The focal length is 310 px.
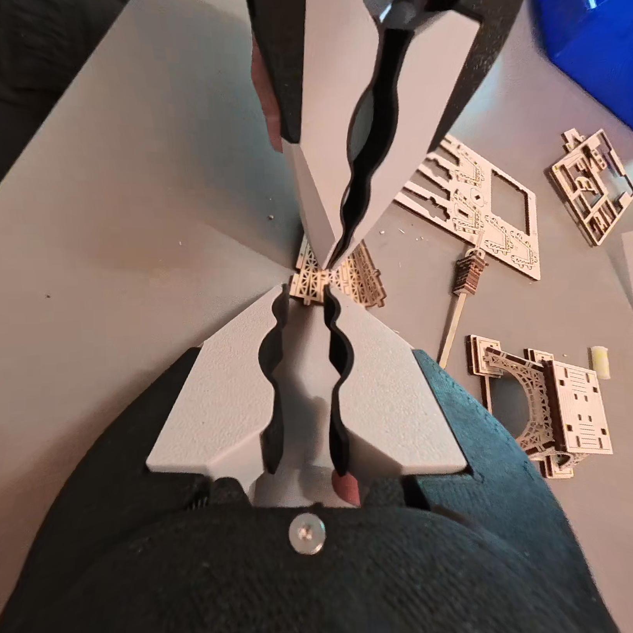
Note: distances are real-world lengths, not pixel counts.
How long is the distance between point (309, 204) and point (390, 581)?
0.392ft

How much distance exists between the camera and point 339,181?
0.123 m

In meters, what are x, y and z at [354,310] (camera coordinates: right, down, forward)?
(0.013, -0.002, 0.113)

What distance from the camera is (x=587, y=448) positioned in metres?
0.173

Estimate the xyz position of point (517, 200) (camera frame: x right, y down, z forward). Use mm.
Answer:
(175, -102, 280)

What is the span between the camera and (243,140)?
0.168 metres

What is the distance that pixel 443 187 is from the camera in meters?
0.233

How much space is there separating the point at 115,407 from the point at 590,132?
0.563m

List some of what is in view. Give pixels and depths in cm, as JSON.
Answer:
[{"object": "punched part sheet", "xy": [478, 209], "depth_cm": 24.5}, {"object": "blue bin", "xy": [619, 32], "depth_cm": 35.8}]

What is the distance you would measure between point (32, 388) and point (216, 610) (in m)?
0.106

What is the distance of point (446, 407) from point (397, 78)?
4.21 inches

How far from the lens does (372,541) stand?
0.049 meters

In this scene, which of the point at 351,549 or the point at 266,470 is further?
the point at 266,470

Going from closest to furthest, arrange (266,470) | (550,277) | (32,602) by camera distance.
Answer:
1. (32,602)
2. (266,470)
3. (550,277)

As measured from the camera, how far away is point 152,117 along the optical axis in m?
0.148

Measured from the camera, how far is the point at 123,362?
0.388 feet

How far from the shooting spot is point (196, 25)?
17.3 centimetres

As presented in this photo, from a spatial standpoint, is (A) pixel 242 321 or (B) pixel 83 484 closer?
(B) pixel 83 484
